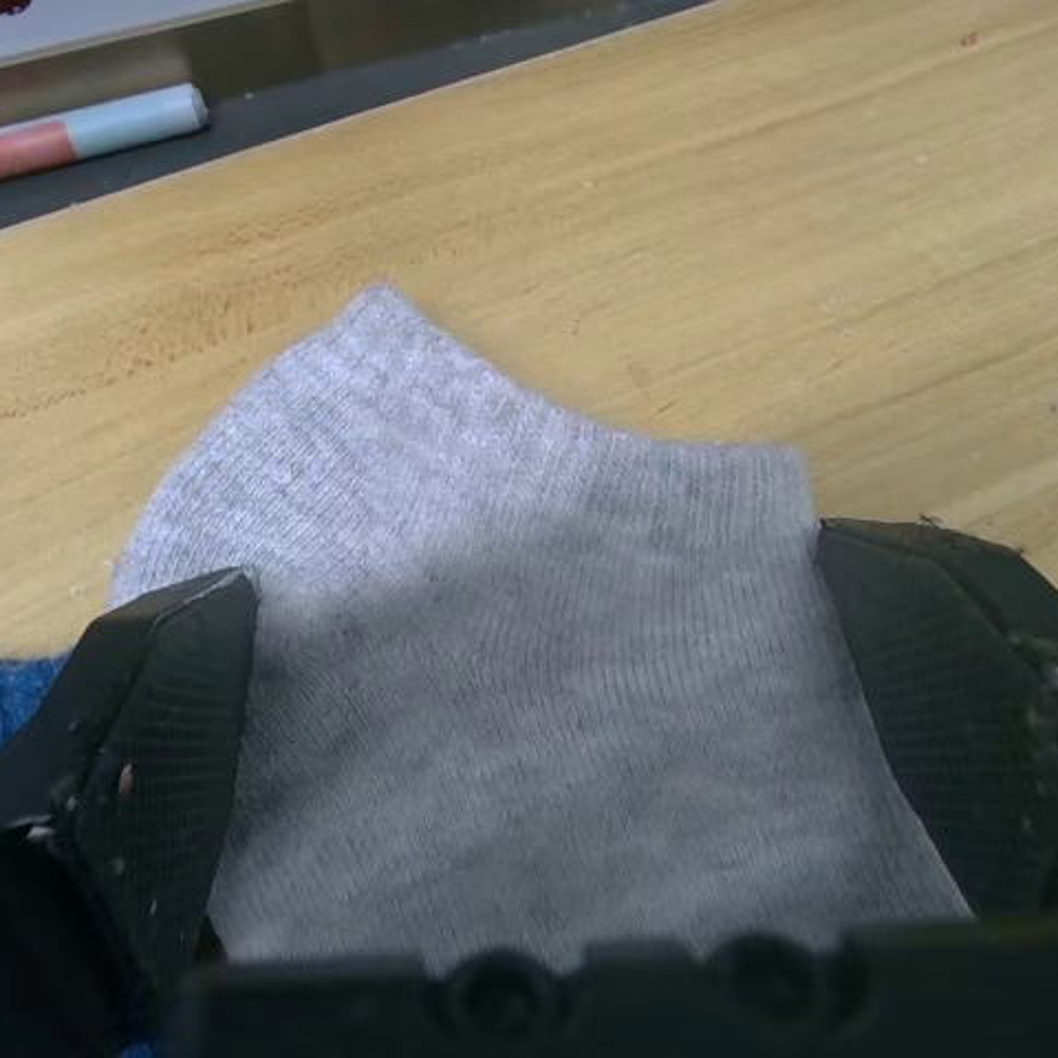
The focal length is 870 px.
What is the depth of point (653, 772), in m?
0.093
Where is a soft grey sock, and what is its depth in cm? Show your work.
Position in the image: (558, 717)
Edge pixels: (249, 728), (810, 558)
Size in the image = sqrt((810 - 249)**2 + (728 - 558)**2) = 586 px
Real size ~ 7.0 cm
Depth = focal length * real size / size in the image = 870 * 7.0 / 586 = 10.4 cm
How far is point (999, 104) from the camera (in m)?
0.150
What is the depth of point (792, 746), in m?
0.095
